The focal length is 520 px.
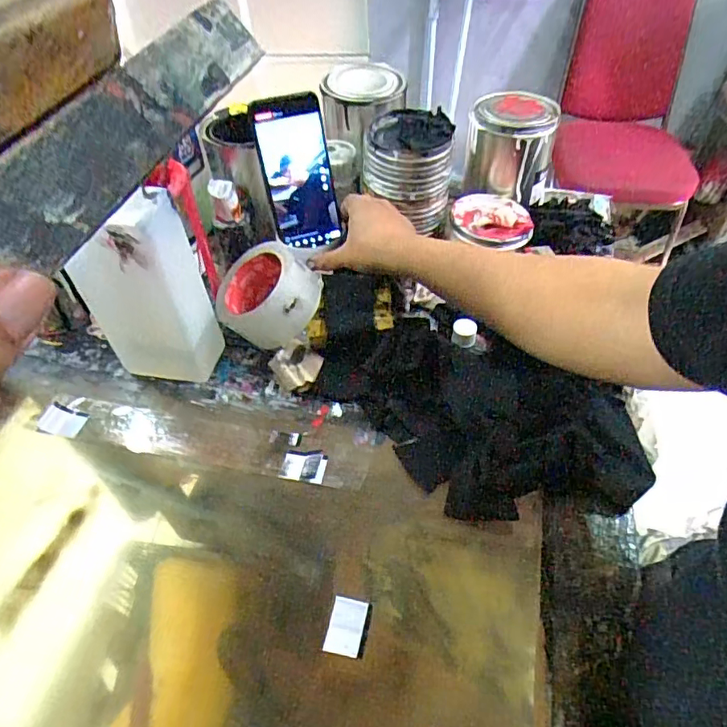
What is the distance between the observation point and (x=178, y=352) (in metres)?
0.549

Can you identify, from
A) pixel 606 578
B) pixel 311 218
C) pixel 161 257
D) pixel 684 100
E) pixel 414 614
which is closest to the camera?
pixel 606 578

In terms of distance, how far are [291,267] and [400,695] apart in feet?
1.491

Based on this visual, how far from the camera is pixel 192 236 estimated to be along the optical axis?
0.569 m

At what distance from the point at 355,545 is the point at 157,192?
1.308ft

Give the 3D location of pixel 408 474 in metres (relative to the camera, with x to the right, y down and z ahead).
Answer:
(0.043, 0.105, 0.487)

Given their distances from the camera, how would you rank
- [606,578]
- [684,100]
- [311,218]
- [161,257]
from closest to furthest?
[606,578] → [161,257] → [311,218] → [684,100]

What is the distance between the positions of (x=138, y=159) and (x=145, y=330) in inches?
14.09

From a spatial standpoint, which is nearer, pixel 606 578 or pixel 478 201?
pixel 606 578

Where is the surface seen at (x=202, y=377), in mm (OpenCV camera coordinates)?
(-173, 16, 571)

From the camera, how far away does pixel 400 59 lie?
2182mm

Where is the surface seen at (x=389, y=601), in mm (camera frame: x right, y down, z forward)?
(29, 262, 557)

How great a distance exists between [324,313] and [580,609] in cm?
36.6

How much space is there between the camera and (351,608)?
15.71 inches

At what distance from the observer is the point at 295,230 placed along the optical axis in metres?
0.631

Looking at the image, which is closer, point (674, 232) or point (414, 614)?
point (414, 614)

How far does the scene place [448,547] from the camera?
1.801 ft

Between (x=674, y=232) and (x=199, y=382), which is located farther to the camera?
(x=674, y=232)

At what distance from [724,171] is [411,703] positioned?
190.7 centimetres

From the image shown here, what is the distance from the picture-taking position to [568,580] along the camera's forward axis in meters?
0.412

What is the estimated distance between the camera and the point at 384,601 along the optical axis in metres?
0.559

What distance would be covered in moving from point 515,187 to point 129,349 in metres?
0.500

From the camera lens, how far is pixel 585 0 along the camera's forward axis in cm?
158.4
